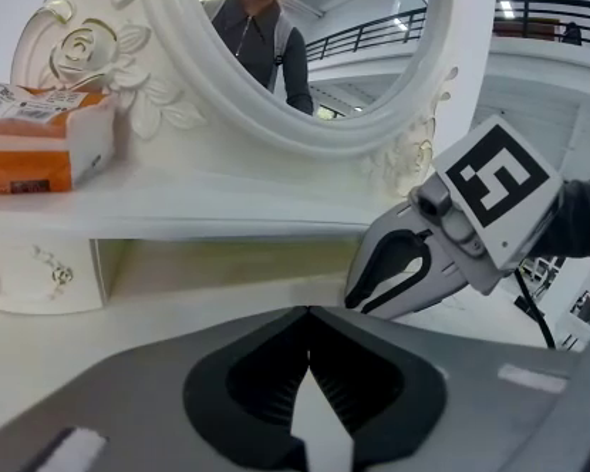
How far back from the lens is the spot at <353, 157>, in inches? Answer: 12.0 in or so.
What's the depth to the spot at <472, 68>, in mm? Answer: Roughly 380 mm.
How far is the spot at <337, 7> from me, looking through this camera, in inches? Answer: Estimated at 126.8 in.
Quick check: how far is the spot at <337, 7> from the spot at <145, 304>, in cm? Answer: Approximately 615.4 cm.
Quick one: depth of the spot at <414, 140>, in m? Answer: Roughly 0.347 m.
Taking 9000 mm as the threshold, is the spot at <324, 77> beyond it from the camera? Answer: no
